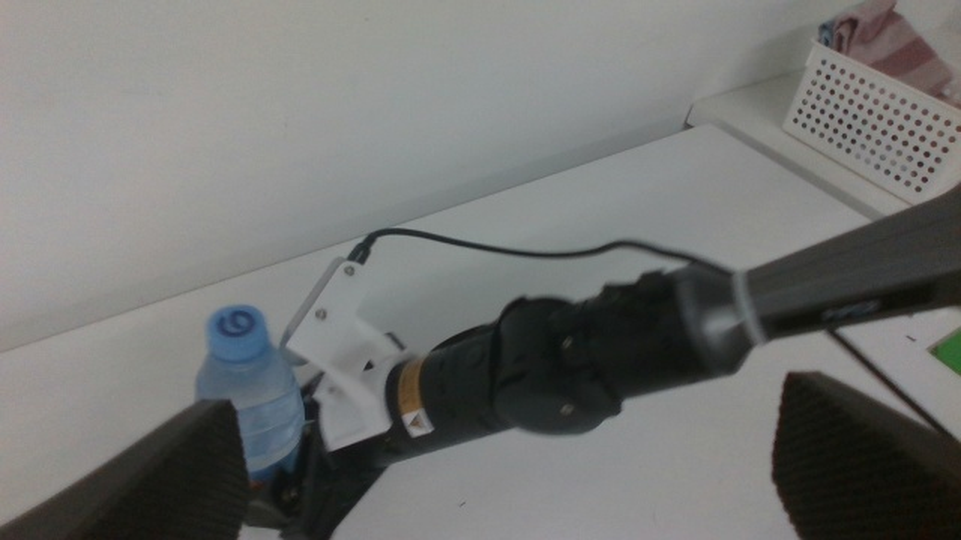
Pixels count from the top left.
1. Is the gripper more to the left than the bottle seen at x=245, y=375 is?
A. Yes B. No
B.
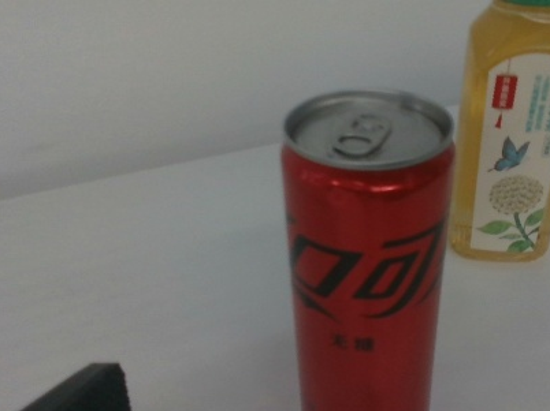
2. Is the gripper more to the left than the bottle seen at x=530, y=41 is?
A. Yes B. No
A.
